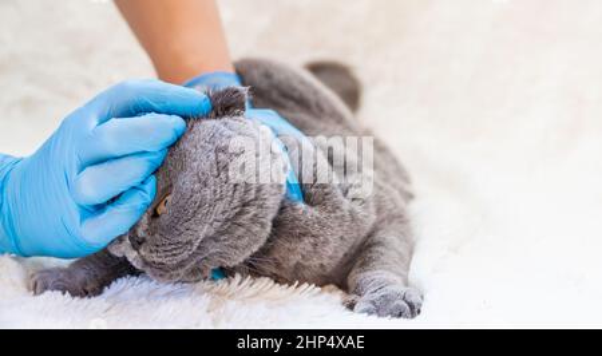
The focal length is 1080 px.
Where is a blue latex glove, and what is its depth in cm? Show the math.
Pixel: (261, 118)
Opposite edges: (214, 72), (303, 201)
Span in pixels = √((303 - 214)² + (201 - 72)²) = 157 px
Actual span ≈ 11.0 cm
Depth = focal length × actual span / span in pixels = 1080 × 11.0 / 157 = 75.7 cm
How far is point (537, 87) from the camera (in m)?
0.974
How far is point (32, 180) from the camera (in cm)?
67.8
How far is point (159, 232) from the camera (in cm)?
62.8
